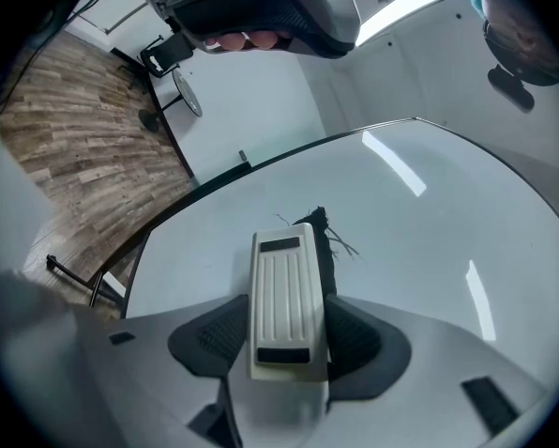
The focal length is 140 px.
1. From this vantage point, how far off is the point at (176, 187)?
1.73 m
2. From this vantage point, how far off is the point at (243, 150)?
2.06 m
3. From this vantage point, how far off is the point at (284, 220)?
0.17 m
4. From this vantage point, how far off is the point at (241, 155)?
2.06 m
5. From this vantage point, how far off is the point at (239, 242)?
0.17 m
